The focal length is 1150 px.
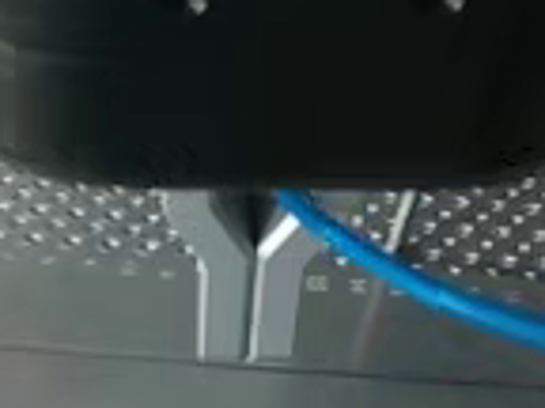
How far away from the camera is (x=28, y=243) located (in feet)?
1.918

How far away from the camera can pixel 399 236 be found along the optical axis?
609 mm

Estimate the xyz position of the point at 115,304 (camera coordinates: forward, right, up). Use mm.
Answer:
(566, -78, -50)

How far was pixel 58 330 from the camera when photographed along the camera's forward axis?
55.0 cm

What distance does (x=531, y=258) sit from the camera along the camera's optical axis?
24.65 inches

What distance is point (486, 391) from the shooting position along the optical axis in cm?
56.3

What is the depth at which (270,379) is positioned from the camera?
0.549 meters

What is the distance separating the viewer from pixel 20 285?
22.22 inches

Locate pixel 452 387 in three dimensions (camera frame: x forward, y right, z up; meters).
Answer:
(0.562, 0.086, -0.089)

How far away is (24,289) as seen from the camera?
56.3 cm

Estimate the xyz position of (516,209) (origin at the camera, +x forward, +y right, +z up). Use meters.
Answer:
(0.650, 0.134, -0.004)

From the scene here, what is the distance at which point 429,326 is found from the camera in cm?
58.5
